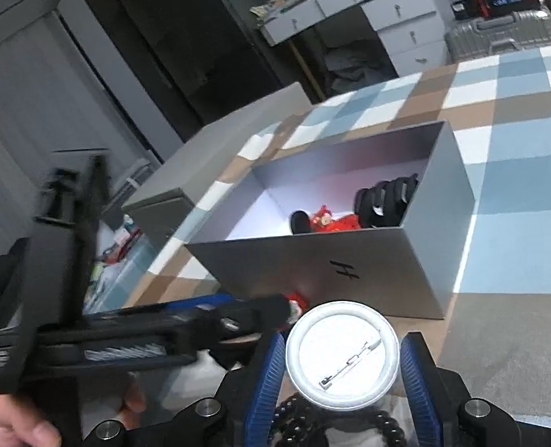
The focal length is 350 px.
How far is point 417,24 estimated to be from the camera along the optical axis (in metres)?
1.35

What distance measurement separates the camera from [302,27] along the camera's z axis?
166.9 cm

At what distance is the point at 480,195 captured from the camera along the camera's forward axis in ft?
0.68

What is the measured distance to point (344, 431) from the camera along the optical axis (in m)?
0.14

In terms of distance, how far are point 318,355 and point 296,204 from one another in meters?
0.21

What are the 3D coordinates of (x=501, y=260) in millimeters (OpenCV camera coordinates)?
(120, 19, 158)

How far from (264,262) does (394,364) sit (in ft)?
0.36

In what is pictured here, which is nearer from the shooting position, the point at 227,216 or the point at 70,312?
the point at 70,312

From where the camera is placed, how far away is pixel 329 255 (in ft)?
0.54

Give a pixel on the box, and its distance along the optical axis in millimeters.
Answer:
(335, 265), 169 millimeters

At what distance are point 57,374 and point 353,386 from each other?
12.0 centimetres

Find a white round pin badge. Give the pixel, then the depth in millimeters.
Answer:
[342,355], 117 millimeters

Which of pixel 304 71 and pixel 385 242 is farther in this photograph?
pixel 304 71

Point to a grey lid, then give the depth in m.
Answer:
(222, 153), 0.588 m

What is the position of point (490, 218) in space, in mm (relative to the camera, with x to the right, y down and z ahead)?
(131, -5, 185)

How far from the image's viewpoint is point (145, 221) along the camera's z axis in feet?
2.63

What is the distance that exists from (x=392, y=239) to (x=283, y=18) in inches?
75.73

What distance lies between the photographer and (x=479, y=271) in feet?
0.53

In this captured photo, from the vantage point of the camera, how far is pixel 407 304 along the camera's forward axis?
161 millimetres
